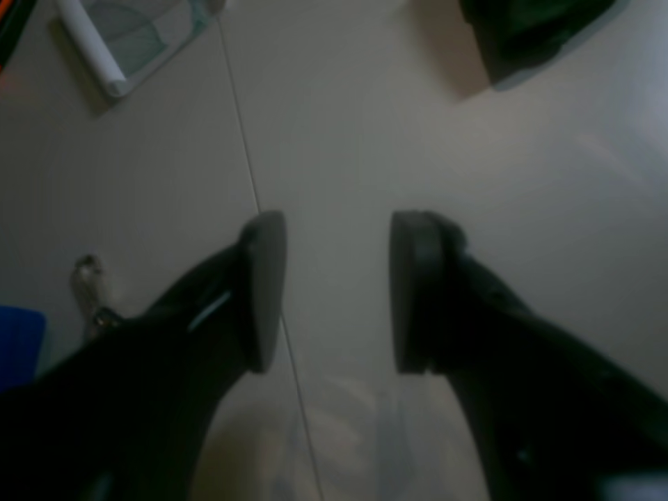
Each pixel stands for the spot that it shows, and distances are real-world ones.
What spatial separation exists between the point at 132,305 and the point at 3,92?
230mm

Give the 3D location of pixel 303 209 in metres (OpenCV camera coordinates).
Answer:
(-0.016, -0.021, 0.195)

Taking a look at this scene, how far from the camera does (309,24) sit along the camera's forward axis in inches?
8.99

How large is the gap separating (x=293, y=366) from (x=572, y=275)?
12.6 cm

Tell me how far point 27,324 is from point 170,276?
7.5 centimetres

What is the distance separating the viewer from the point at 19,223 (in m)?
0.254

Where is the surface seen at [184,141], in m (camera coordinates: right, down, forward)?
(-0.089, -0.065, 0.231)

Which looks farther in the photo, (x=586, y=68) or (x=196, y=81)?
(x=196, y=81)

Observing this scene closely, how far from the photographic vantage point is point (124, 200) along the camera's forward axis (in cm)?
23.2

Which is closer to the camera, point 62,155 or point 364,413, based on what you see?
point 364,413

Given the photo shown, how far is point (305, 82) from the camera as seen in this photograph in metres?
0.217

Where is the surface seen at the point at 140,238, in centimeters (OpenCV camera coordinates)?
(-11.1, -0.7, 22.1)

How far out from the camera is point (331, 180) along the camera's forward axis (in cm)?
19.4

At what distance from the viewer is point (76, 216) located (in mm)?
240

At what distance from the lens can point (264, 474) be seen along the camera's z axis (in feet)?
0.537

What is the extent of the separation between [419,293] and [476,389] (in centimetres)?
2.4

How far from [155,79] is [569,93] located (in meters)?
0.245

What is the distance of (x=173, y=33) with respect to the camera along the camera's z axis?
0.259 meters

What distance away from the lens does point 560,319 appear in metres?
0.147

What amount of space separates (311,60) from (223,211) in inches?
4.00

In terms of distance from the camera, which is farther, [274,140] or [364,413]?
[274,140]
